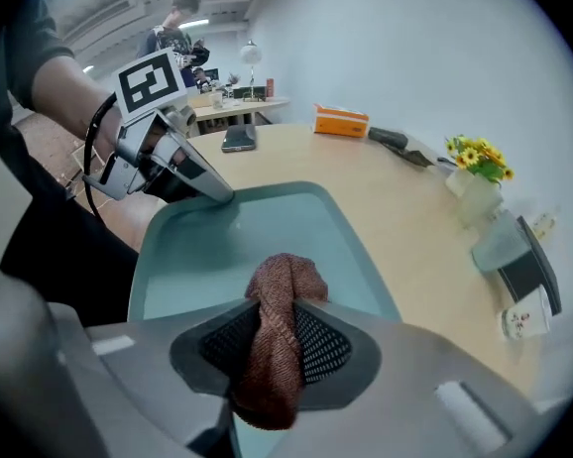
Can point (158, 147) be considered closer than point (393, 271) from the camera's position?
Yes

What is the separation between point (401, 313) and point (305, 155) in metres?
0.306

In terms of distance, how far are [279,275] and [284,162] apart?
226 millimetres

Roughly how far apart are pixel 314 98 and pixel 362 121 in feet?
3.969

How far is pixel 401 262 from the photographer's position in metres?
0.155

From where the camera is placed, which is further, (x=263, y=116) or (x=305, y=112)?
(x=263, y=116)

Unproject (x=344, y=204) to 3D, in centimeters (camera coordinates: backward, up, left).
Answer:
(-20.7, 3.5, -8.4)

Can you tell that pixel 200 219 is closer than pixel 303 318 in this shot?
No

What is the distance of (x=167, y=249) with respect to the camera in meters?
0.148

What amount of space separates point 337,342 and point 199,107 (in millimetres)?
1244

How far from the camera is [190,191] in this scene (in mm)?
169

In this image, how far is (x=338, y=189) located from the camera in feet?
0.745

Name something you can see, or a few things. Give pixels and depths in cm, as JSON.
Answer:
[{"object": "cloth", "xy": [283, 274], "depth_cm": 11.6}]

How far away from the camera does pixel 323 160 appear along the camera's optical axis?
0.931ft

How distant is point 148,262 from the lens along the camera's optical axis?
0.437ft

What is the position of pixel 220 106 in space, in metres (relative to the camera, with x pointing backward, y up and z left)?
(-0.618, 0.659, 0.348)

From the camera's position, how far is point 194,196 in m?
0.178

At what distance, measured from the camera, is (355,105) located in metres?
0.792
